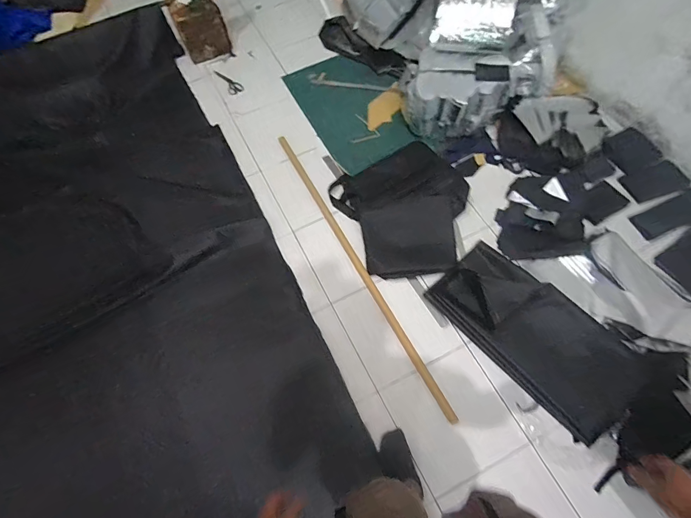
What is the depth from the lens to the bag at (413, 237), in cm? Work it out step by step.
Edge pixels: (361, 236), (455, 236)
True span across the line of sight ≈ 41.9 cm
Span in pixels = 455 - 361 = 94 px
Focal length ≈ 340 px
Depth = focal length × true span / span in pixels = 340 × 41.9 / 94 = 151.6 cm
